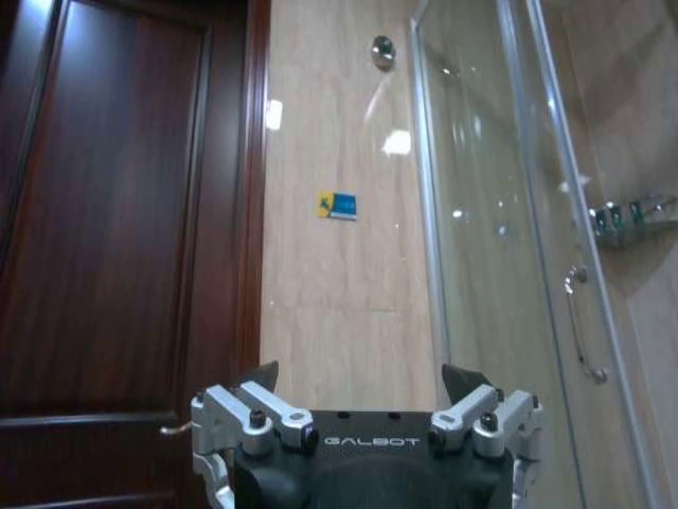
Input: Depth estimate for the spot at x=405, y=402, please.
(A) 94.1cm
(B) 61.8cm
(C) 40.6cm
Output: A
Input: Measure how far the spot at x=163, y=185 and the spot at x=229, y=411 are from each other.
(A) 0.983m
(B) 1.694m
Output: A
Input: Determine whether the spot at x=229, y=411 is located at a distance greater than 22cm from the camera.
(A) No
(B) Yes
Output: A
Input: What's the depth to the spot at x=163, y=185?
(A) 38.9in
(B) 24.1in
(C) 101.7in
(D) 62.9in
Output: A
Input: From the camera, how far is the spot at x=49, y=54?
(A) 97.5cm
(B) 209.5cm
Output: A
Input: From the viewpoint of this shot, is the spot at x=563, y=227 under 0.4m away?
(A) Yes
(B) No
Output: B
